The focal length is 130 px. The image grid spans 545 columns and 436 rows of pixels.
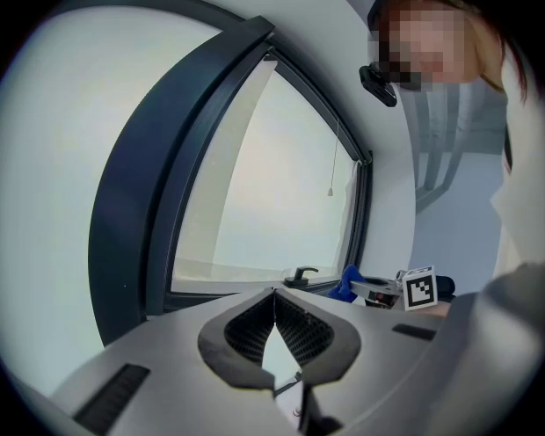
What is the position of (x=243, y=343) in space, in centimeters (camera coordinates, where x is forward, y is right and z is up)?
(6.4, -1.8, -7.9)

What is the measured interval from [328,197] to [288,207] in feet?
0.834

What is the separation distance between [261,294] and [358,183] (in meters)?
0.869

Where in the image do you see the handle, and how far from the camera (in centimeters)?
(299, 276), 43.8 centimeters

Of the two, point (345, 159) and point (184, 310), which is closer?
point (184, 310)

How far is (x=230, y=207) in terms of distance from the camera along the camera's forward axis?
1.026 feet

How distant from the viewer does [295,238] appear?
1.507 ft

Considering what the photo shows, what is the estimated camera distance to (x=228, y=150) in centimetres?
29.7

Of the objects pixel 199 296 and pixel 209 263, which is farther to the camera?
pixel 209 263

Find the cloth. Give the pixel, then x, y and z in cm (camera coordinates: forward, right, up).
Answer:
(348, 282), at (26.6, 17.8, -15.1)

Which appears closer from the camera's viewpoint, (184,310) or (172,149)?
(184,310)

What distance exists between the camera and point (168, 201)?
0.166 meters

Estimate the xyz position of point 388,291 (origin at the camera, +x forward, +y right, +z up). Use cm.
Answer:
(19.3, 23.3, -14.6)

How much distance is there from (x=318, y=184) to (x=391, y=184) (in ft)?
1.689

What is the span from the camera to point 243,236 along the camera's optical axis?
0.340 m

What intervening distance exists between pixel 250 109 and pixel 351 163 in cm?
68.4

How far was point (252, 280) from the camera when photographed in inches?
14.33

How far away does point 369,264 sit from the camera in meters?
0.610

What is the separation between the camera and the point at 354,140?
1.880 feet
